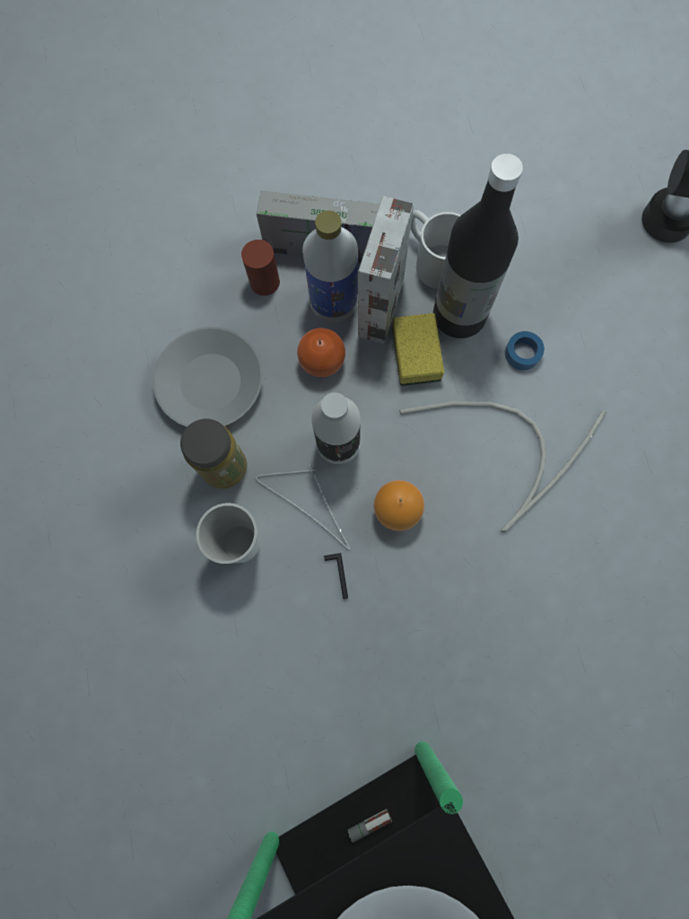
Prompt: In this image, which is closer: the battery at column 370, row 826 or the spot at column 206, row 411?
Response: The battery at column 370, row 826

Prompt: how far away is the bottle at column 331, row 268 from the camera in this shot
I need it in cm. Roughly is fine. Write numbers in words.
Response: Eighty centimetres

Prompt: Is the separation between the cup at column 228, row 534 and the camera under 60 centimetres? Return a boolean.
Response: False

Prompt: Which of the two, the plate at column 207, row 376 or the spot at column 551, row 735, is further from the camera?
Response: The plate at column 207, row 376

